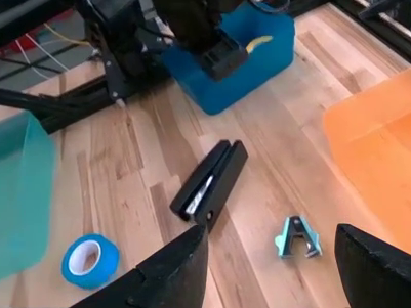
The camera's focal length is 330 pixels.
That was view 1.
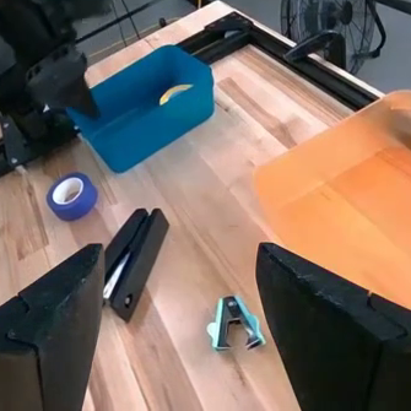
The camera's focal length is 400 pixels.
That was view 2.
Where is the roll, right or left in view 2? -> left
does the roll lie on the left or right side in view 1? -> left
